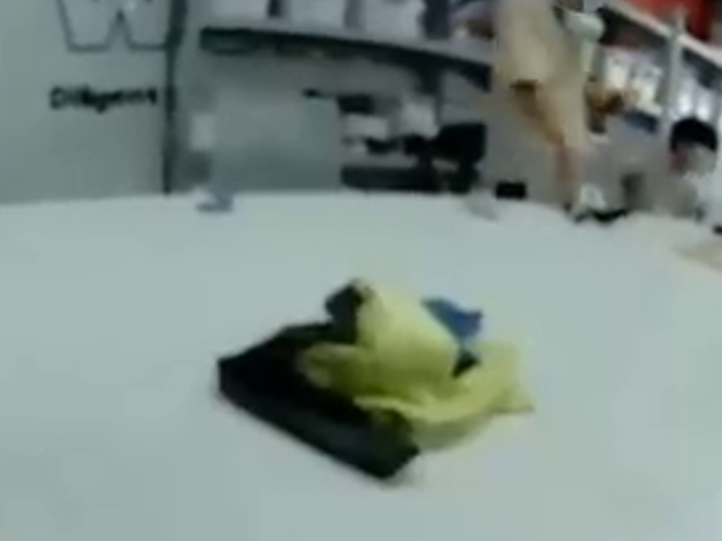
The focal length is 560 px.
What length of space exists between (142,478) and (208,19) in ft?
6.89

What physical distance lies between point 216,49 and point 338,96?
0.73 meters

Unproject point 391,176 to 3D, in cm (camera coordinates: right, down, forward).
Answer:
(14.9, -44.8, 266.1)

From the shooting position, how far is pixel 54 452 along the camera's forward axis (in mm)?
341

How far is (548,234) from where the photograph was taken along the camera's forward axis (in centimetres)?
119.8

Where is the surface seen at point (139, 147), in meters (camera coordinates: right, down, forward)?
(-1.091, -0.643, 2.636)

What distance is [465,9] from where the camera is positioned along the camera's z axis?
10.432 ft

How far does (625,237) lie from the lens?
1.34m

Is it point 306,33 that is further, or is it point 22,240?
point 306,33

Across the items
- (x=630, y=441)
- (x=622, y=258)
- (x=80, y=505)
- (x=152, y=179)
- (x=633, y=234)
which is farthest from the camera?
(x=152, y=179)

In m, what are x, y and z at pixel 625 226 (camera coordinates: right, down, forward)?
(0.754, -0.140, 1.484)

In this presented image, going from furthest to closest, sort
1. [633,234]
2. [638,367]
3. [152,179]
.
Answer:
[152,179], [633,234], [638,367]

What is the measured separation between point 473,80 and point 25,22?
2570 mm

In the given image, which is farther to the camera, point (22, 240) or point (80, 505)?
point (22, 240)

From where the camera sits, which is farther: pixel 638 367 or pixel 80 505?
pixel 638 367

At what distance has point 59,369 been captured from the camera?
0.45m

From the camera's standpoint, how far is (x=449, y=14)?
3153 millimetres

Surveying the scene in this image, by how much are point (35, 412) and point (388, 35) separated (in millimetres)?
2350

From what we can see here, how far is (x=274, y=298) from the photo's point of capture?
0.66 meters

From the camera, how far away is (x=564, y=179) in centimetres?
169.1

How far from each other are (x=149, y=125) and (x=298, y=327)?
2.51 metres

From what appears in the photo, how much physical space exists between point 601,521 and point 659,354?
0.38m

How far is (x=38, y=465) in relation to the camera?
324 mm
